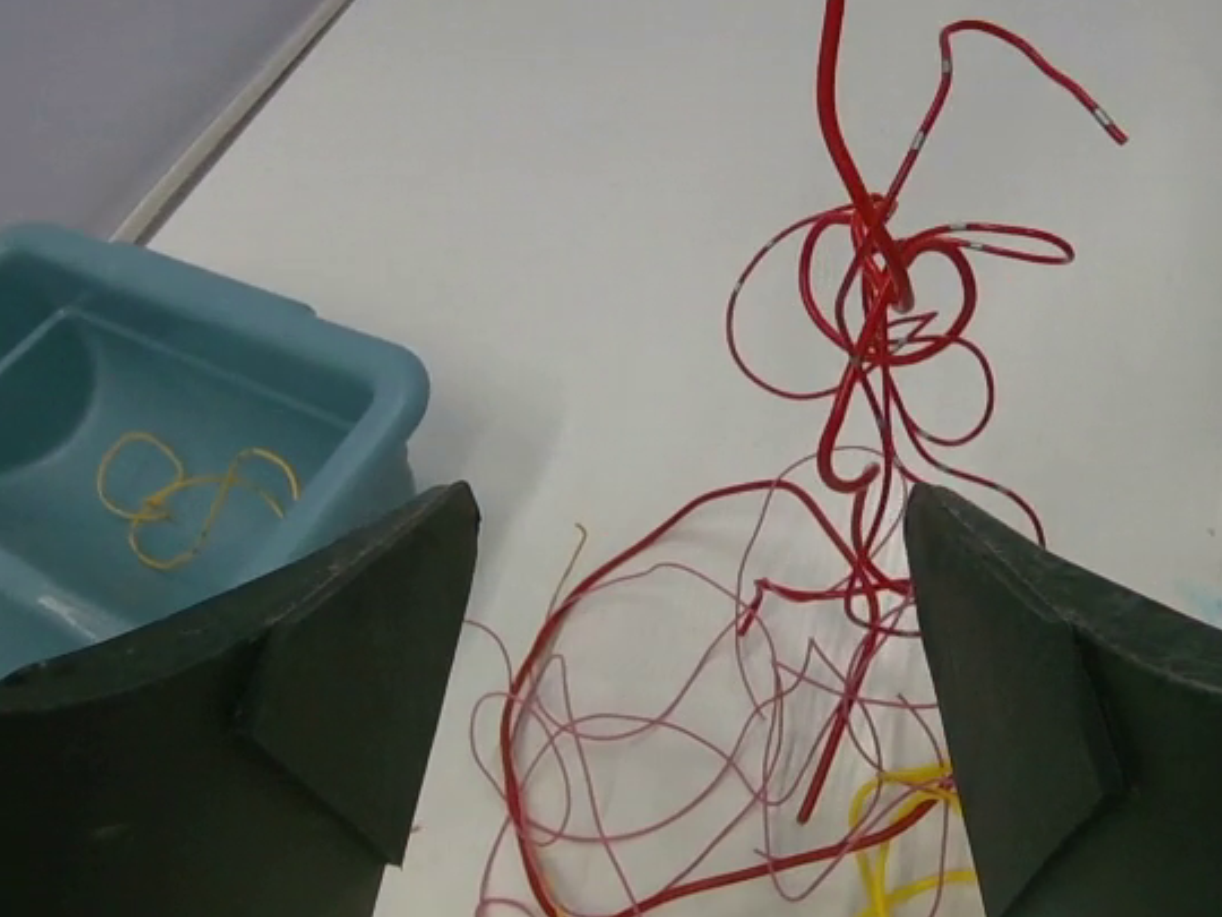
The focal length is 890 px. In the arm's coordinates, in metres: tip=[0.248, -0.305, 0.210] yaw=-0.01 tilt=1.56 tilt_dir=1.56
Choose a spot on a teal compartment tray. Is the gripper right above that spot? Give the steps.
Teal compartment tray: pixel (121, 340)
Where the gripper would land: (837, 798)
Gap right in the picture ≈ -0.337 m
Gap up in the picture ≈ 0.224 m
Picture right, in the arm's axes = (cos(yaw), sin(yaw)) = (cos(-0.01), sin(-0.01)) = (1.000, -0.010)
Picture up, in the arm's axes = (-sin(yaw), cos(yaw)) = (0.010, 1.000)
Move = gap right × picture right + gap up × picture up = -0.337 × (1.000, -0.010) + 0.224 × (0.010, 1.000) = (-0.335, 0.227) m
Goal = tip + move = (0.248, -0.305) + (-0.335, 0.227) = (-0.087, -0.078) m
Length of the move = √((-0.335)² + 0.227²) = 0.405 m
Lined up (within 0.02 m)? 0.405 ≥ 0.02, so no
